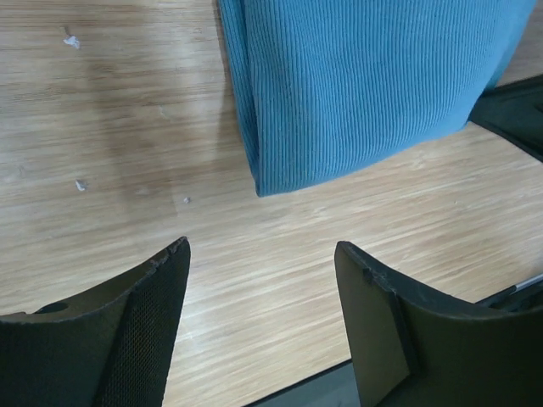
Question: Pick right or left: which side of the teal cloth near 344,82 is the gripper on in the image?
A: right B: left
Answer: B

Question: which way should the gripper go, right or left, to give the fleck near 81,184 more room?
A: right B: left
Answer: A

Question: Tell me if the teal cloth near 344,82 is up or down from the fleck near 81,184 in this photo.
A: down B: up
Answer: B

